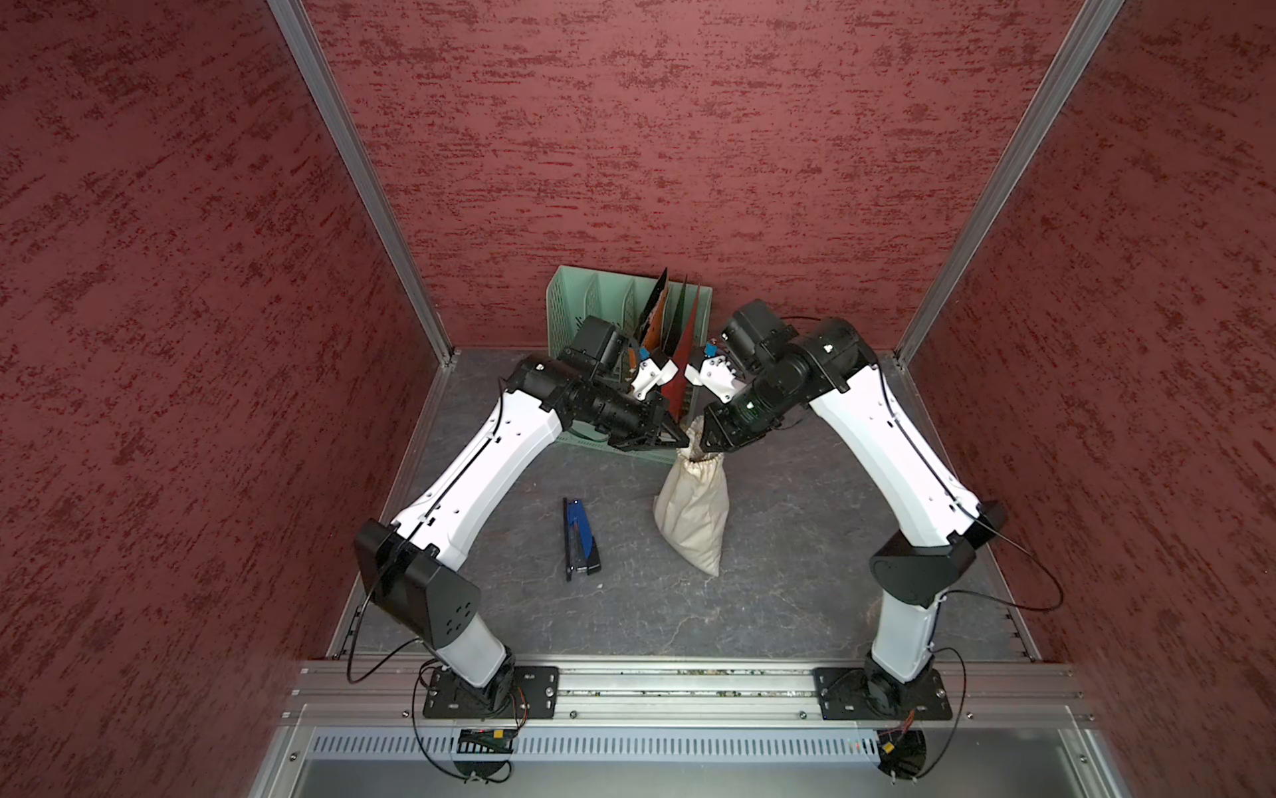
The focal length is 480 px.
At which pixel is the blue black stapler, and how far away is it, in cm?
(581, 554), 87.2 cm
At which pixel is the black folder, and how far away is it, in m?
(644, 321), 0.851 m
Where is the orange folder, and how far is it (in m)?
(656, 319), 0.862 m
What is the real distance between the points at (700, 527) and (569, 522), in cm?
25.9
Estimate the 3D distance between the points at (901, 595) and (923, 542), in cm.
8.6
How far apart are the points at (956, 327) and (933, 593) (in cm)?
76.4
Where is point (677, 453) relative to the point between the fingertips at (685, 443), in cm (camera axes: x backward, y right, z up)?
1.8, -1.3, -1.1
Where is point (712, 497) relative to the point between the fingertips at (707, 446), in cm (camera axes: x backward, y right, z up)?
-5.7, 1.4, -8.6
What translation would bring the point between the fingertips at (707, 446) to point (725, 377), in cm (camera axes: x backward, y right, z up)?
6.3, 1.7, 9.9
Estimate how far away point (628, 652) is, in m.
0.797
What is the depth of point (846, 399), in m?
0.465
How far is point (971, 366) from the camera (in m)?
1.023
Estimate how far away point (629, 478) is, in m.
1.003
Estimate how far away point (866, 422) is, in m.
0.466
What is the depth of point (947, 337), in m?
1.109
